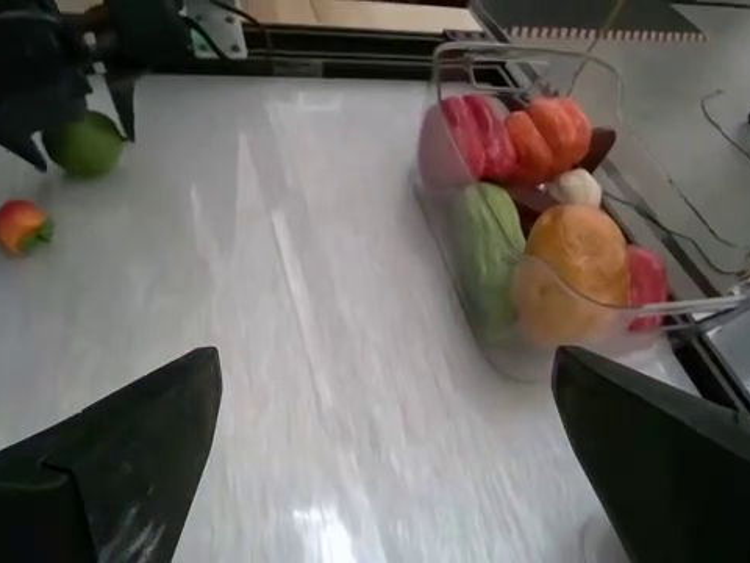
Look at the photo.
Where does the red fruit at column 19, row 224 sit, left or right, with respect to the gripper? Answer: Left
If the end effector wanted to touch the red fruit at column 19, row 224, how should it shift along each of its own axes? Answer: Left: 218 mm, then down: 20 mm, then forward: 219 mm
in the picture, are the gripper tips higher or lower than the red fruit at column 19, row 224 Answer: Lower
